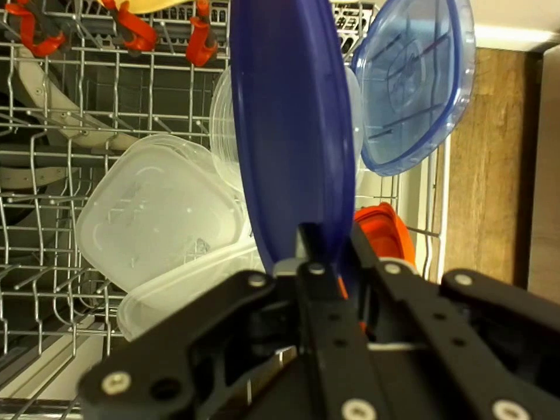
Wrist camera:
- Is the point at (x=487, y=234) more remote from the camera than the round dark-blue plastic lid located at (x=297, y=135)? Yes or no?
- Yes
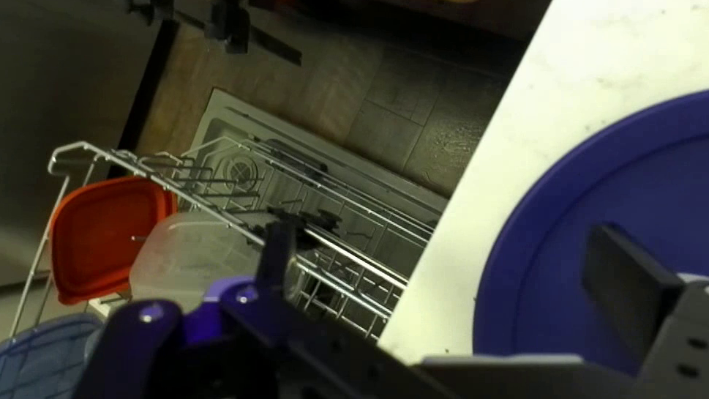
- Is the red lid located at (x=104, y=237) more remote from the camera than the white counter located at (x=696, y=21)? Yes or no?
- Yes
